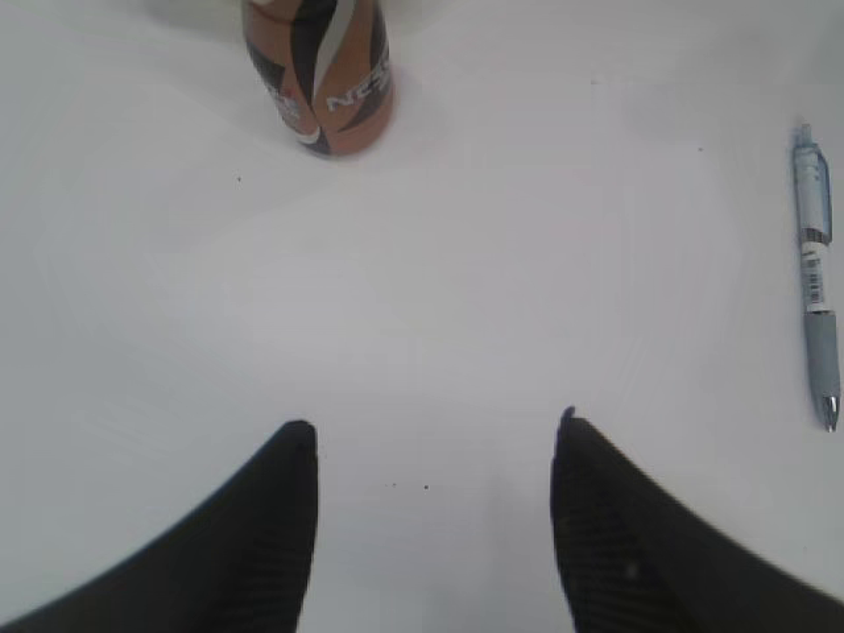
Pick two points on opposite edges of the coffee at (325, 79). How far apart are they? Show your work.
Real size ≈ 5.7 cm
Edges: (263, 79), (392, 79)
Size in pixels = 392 - 263 = 129 px
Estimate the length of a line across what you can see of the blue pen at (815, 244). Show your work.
Real size ≈ 15.2 cm
Edges: (807, 124), (829, 430)
Size in pixels = √((829 - 807)² + (430 - 124)²) = 307 px
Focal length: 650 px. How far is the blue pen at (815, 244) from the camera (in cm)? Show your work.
Distance from the camera = focal length · real size / size in pixels = 650 · 15.2 / 307 = 32.2 cm
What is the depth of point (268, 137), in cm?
33.7
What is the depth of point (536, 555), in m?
0.302
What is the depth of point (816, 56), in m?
0.340
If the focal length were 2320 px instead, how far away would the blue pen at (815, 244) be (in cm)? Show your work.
Distance from the camera = focal length · real size / size in pixels = 2320 · 15.2 / 307 = 114.9 cm
